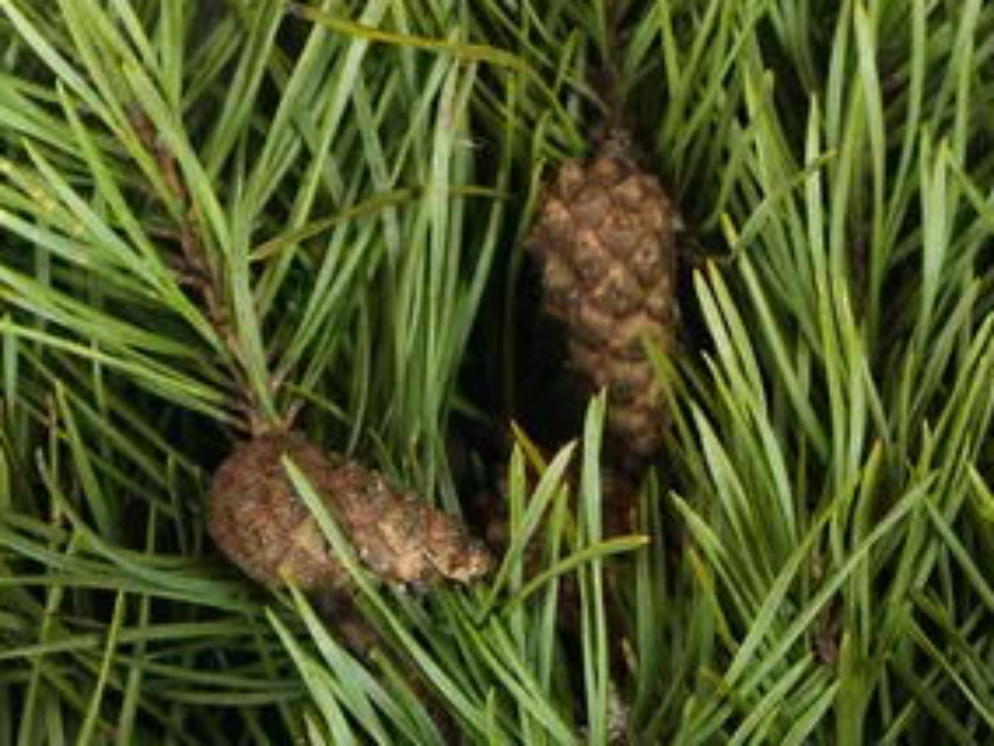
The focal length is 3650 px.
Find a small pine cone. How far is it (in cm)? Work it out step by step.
Location: (614, 288)
Edge pixels: (593, 159), (638, 467)
Size in the image = √((638 - 593)² + (467 - 159)²) = 311 px
Real size ≈ 4.5 cm
Depth = focal length · real size / size in the image = 3650 · 4.5 / 311 = 52.8 cm
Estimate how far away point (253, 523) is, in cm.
50.3
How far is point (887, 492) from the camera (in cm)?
52.5
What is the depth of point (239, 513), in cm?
50.5
